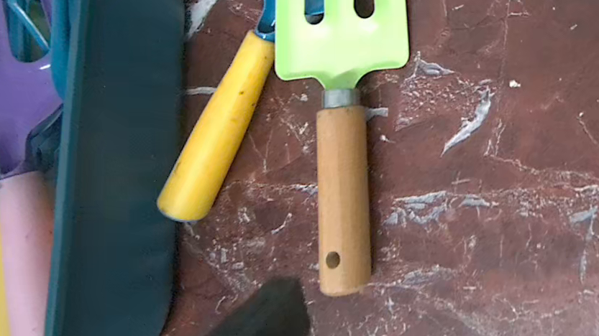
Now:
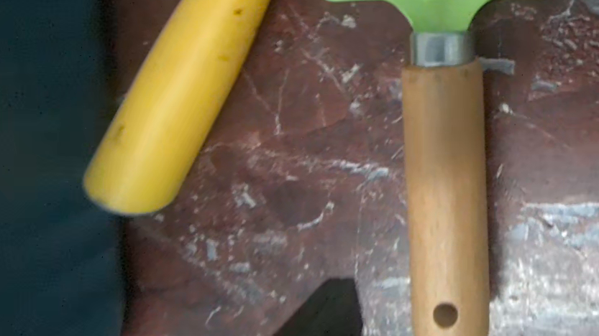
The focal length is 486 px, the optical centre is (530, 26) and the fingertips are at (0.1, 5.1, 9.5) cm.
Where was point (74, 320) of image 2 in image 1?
[140, 287]
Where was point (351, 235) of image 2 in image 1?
[300, 234]
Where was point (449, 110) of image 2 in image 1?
[337, 132]
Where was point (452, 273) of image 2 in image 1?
[337, 232]
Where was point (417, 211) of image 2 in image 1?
[320, 196]
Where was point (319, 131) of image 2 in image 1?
[286, 167]
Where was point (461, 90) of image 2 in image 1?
[345, 120]
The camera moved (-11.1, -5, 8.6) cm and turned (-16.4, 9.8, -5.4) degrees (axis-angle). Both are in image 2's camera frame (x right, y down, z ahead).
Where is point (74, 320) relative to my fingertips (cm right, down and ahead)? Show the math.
In image 1: (140, 287)
Lens distortion: small
With the camera's turn undone = (140, 287) rotated by (16.4, -9.8, 5.4) degrees = (14, 113)
Shift in y = 113 - 320 = -207 px
Pixels from centre = 113 - 26 = 87 px
Depth = (focal length · move down - pixels from centre · move ahead) / shift = (486 · (-5) - 87 · 8.6) / (-207) = (-2430 - 748.2) / (-207) = -3178.2 / (-207) = 15.4 cm
Right of the camera ≈ -14.5 cm
Down from the camera ≈ 8.8 cm
From the fingertips = (right, down, depth) - fingertips = (-14.5, 8.8, 15.4) - (0.1, 5.1, 9.5) = (-14.6, 3.7, 5.9) cm
Between the fingers? no
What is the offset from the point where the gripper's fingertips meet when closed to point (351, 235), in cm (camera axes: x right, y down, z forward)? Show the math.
In image 1: (300, 234)
Lens distortion: small
With the camera's turn undone = (300, 234) rotated by (16.4, -9.8, 5.4) degrees = (197, 70)
Shift in y = 70 - 235 = -165 px
Pixels from centre = 70 - 26 = 44 px
Depth = (focal length · move down - pixels from centre · move ahead) / shift = (486 · (-5) - 44 · 8.6) / (-165) = (-2430 - 378.4) / (-165) = -2808.4 / (-165) = 17.0 cm
Right of the camera ≈ -6.3 cm
Down from the camera ≈ 6.9 cm
From the fingertips = (right, down, depth) - fingertips = (-6.3, 6.9, 17.0) - (0.1, 5.1, 9.5) = (-6.4, 1.8, 7.5) cm
Between the fingers? no
